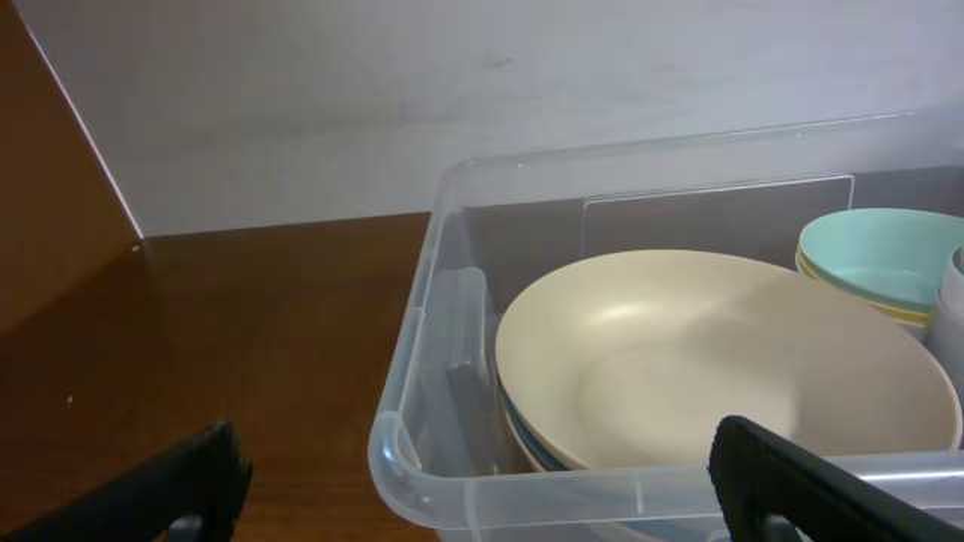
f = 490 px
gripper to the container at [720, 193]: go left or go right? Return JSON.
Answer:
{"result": "right"}
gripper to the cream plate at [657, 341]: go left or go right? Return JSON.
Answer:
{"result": "right"}
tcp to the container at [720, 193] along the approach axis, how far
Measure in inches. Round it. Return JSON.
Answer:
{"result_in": 11}
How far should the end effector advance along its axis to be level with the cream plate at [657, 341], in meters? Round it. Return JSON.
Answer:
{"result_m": 0.20}
